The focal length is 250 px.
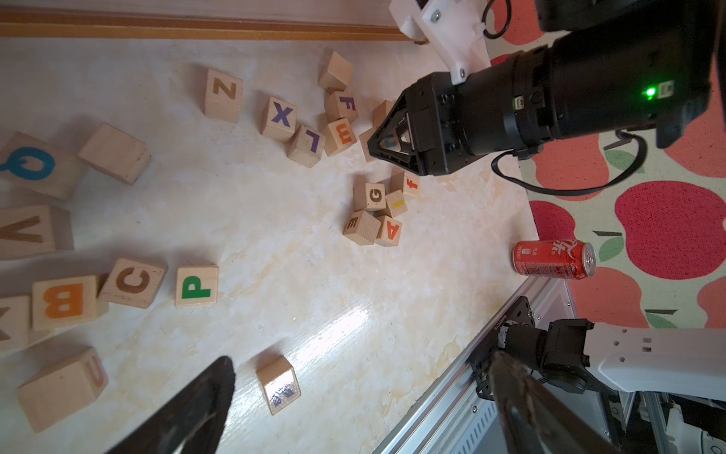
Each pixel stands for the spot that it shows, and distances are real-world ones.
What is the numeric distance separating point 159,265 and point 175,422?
0.175m

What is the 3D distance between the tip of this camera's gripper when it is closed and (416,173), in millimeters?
157

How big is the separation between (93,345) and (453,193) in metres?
0.459

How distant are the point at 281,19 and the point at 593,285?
79.2cm

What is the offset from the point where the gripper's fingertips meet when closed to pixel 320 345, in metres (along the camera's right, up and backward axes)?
(-0.042, -0.079, -0.191)

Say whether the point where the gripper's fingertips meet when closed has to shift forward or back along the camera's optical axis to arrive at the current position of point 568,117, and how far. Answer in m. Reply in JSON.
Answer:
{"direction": "forward", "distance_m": 0.046}

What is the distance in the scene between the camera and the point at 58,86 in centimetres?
19.7

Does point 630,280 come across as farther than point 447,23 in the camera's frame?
Yes

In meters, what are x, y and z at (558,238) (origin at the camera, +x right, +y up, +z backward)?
(0.487, -0.035, -0.616)

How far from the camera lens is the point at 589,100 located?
0.425 ft

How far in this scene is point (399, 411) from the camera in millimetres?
333

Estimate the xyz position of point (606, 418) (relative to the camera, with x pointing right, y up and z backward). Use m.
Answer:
(0.653, -0.479, -0.665)

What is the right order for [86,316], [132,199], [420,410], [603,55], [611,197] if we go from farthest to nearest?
[611,197] → [420,410] → [132,199] → [86,316] → [603,55]

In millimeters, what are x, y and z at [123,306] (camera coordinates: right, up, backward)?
(-189, -63, -204)

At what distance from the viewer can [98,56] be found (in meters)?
0.211

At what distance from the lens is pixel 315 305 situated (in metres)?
0.288

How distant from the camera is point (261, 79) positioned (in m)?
0.281

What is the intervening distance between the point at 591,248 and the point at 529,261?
0.094 m

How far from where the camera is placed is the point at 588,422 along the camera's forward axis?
0.612 m

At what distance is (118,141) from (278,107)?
13.1 cm

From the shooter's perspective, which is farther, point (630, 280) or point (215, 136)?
point (630, 280)

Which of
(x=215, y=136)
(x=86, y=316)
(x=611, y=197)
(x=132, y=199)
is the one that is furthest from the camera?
(x=611, y=197)

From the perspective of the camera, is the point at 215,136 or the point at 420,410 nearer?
the point at 215,136

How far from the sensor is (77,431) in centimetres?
18.5

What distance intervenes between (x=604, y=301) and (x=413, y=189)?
59.4cm

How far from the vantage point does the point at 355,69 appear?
1.150ft

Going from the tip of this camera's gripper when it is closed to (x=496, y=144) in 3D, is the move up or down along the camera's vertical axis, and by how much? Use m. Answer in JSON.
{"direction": "up", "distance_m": 0.100}
